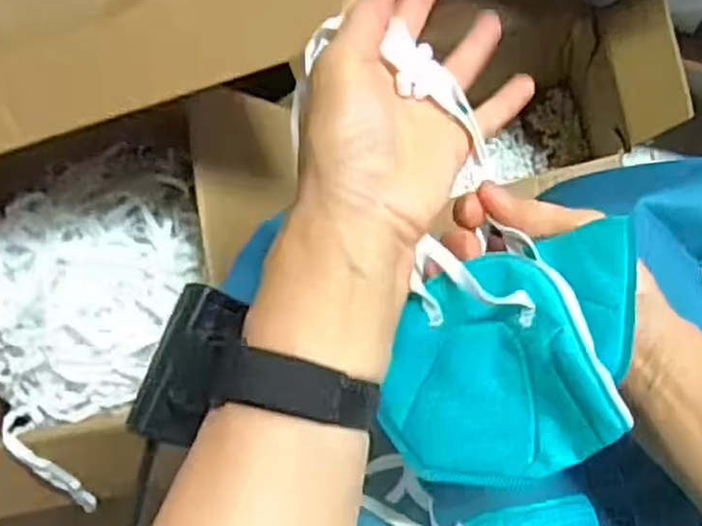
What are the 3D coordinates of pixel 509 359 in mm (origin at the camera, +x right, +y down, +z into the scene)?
(73, 44, 336)

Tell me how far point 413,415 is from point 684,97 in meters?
0.473

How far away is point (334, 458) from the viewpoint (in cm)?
31.2

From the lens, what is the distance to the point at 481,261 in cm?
34.5

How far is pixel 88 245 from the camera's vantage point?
0.690 meters

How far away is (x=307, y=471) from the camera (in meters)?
0.303

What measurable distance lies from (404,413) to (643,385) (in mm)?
117

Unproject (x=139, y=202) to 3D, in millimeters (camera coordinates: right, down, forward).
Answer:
(-174, -48, 730)

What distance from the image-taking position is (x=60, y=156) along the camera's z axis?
0.777 metres

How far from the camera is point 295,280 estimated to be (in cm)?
32.6

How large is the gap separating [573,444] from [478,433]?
50 mm

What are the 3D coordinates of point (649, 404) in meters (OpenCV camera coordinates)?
(0.141, 0.067, 0.333)

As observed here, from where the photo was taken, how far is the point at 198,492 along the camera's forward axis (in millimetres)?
298

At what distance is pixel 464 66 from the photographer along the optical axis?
0.412 metres

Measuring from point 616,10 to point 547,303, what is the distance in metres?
0.530

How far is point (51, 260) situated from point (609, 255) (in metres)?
0.493

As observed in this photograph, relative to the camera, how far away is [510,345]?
0.337 metres

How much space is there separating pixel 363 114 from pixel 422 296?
8.6 cm
